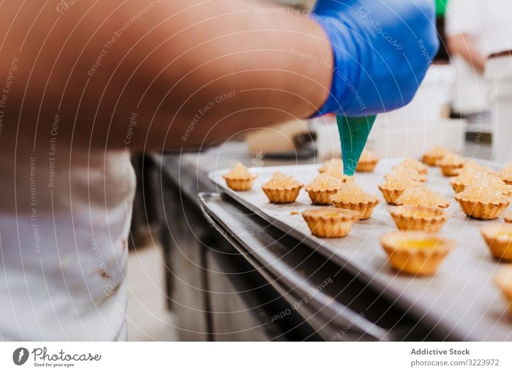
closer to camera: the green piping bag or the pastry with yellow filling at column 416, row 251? The pastry with yellow filling.
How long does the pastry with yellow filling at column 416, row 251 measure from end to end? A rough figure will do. About 4 centimetres.
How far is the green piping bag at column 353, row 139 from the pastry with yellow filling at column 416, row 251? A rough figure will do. About 15 centimetres.
